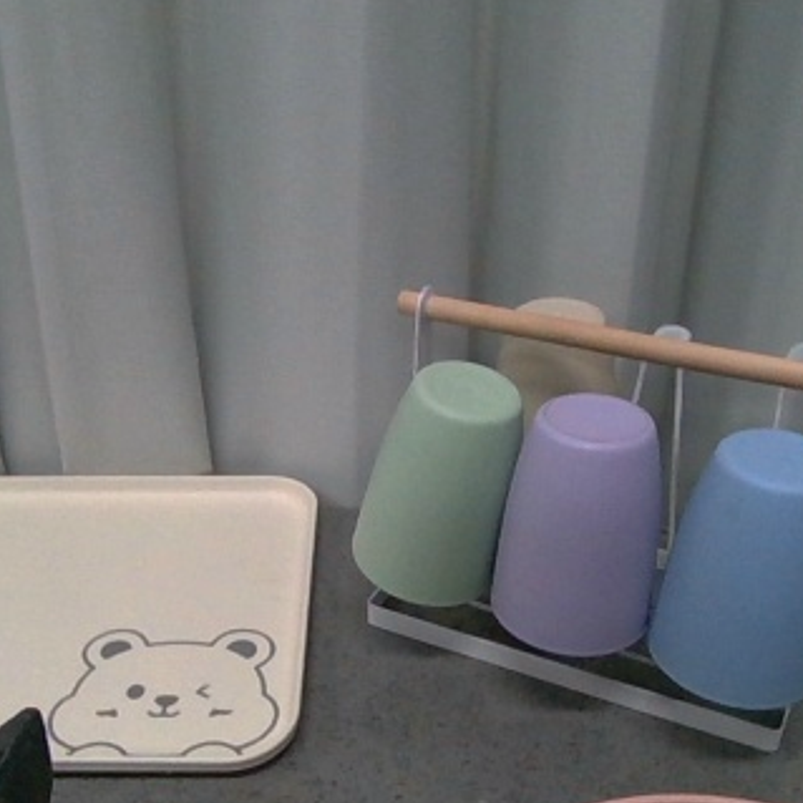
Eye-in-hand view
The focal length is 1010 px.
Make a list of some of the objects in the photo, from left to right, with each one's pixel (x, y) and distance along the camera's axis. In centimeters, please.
green cup: [426, 529]; 48.5 cm
beige cup: [539, 371]; 55.6 cm
purple cup: [575, 570]; 45.1 cm

